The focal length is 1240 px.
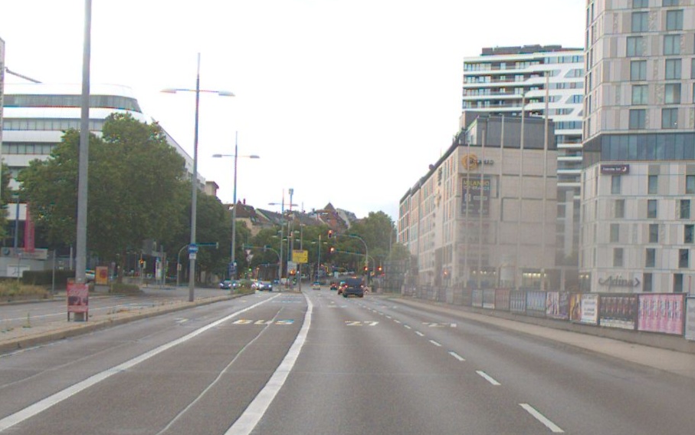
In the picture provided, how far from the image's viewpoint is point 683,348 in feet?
88.3

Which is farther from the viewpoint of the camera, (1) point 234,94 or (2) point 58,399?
(1) point 234,94

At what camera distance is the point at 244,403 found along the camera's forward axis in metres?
15.5

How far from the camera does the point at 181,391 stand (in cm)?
1704

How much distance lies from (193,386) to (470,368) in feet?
20.0

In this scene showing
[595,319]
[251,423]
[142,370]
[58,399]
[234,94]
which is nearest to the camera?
[251,423]

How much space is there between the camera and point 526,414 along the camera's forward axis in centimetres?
1464

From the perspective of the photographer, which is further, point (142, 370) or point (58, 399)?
point (142, 370)

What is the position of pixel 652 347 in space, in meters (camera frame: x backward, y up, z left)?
(-27.01, -2.73, -6.76)

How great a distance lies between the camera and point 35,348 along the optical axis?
26.5 meters

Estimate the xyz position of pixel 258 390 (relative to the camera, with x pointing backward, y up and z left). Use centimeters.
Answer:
(-1716, -229, 123)

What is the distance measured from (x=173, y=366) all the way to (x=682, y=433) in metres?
11.4

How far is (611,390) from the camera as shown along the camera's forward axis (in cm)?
1755

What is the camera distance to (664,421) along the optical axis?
1379 cm

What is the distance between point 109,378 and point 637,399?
318 inches

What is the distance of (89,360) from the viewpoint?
2338cm

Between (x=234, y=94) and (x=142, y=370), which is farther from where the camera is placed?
(x=234, y=94)

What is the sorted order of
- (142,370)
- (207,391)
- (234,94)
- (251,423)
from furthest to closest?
(234,94) > (142,370) > (207,391) > (251,423)

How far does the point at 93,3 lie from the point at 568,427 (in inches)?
1168

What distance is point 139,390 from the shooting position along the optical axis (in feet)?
56.7

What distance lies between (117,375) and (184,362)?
3.20m

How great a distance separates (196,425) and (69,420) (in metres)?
1.49

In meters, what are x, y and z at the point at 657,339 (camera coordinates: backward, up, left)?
(-29.43, -2.80, -7.48)
